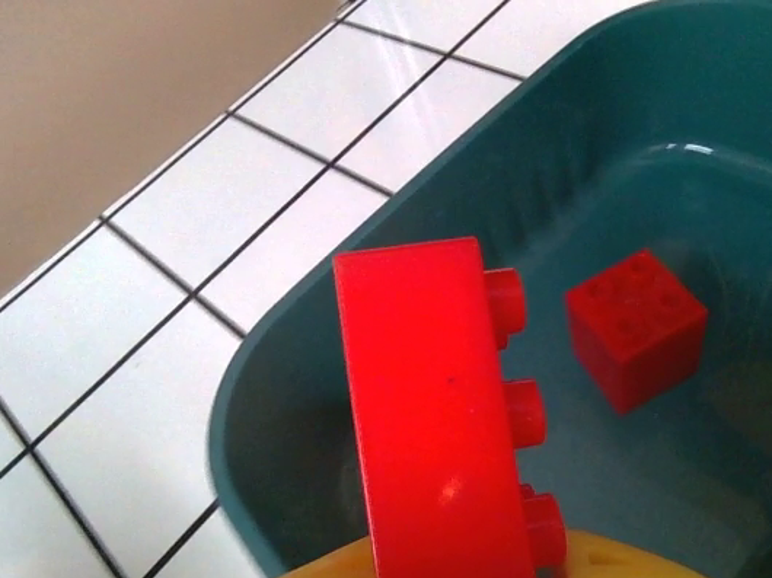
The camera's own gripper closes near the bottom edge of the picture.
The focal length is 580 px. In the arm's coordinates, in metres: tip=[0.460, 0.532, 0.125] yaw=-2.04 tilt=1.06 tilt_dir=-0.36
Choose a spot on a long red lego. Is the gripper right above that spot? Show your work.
Long red lego: at (437, 466)
Spot straight below the gripper: (478, 567)
Offset right in the picture ≈ 0.001 m
Offset up in the picture ≈ 0.005 m
Picture right, in the arm's axes = (cos(yaw), sin(yaw)) = (cos(-2.04), sin(-2.04)) = (-0.452, -0.892)
Picture up, in the arm's axes = (-sin(yaw), cos(yaw)) = (0.892, -0.452)
Move = offset right × picture right + offset up × picture up = 0.001 × (-0.452, -0.892) + 0.005 × (0.892, -0.452) = (0.004, -0.003) m
Target = tip + move = (0.460, 0.532) + (0.004, -0.003) = (0.464, 0.529) m
Length of the move = √(0.004² + (-0.003)²) = 0.005 m
Lined up (within 0.02 m)? 0.005 < 0.02, so yes
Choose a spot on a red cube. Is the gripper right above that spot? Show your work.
Red cube: at (635, 326)
Spot straight below the gripper: (478, 567)
Offset right in the picture ≈ 0.040 m
Offset up in the picture ≈ 0.081 m
Picture right, in the arm's axes = (cos(yaw), sin(yaw)) = (cos(-2.04), sin(-2.04)) = (-0.452, -0.892)
Picture up, in the arm's axes = (-sin(yaw), cos(yaw)) = (0.892, -0.452)
Move = offset right × picture right + offset up × picture up = 0.040 × (-0.452, -0.892) + 0.081 × (0.892, -0.452) = (0.054, -0.072) m
Target = tip + move = (0.460, 0.532) + (0.054, -0.072) = (0.514, 0.460) m
Length of the move = √(0.054² + (-0.072)²) = 0.090 m
Lined up (within 0.02 m)? 0.090 ≥ 0.02, so no
